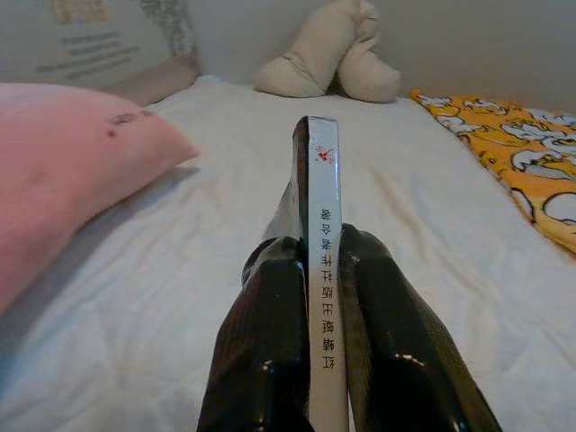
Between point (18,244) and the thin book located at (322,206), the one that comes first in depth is the thin book located at (322,206).
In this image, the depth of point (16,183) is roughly 12 inches.
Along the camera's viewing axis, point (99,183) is 15 inches out.
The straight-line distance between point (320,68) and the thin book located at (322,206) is 45 inches.
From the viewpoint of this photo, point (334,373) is 3 inches away.
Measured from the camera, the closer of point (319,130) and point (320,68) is point (319,130).
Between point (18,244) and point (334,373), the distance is 12 inches.
